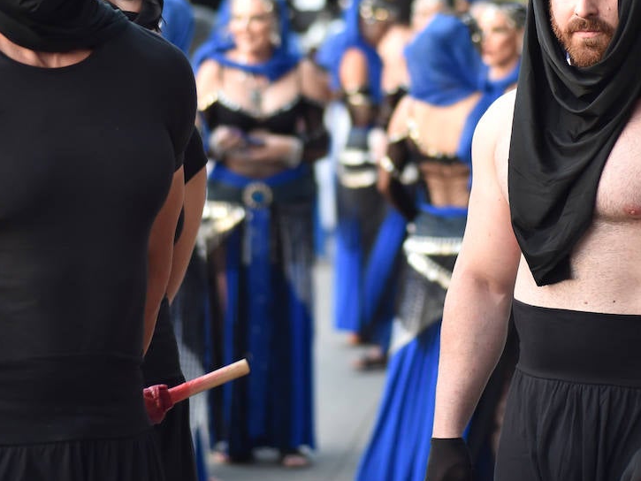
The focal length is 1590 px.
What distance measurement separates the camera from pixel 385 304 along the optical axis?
32.5 ft

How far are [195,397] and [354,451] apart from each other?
1.75 m

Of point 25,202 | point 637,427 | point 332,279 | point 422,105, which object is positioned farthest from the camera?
point 332,279

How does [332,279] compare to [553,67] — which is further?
[332,279]

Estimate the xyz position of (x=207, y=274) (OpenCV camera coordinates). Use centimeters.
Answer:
(-54, 16, 757)

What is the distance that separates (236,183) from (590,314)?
13.9 feet

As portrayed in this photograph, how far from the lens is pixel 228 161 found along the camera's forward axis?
24.8 ft

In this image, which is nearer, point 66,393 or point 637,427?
point 66,393

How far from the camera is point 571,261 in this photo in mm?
3537

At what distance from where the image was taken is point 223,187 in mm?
7609

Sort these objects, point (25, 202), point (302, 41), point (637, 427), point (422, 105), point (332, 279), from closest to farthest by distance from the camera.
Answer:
point (25, 202) → point (637, 427) → point (422, 105) → point (332, 279) → point (302, 41)

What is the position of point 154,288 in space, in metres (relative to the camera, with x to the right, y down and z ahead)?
(-0.35, 0.10, 3.32)

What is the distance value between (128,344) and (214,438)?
489 cm

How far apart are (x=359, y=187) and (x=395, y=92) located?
1.21 metres

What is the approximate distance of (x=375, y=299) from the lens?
32.3 feet

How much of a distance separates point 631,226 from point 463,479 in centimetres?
70

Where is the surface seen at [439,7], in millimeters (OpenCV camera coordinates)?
(876, -1710, 11622)

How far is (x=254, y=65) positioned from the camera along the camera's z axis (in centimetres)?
756

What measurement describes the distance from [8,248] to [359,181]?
829 centimetres

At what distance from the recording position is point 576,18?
351 centimetres

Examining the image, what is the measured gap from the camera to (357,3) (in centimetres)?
1177

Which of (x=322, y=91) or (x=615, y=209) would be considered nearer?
(x=615, y=209)

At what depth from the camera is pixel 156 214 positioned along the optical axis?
2987mm
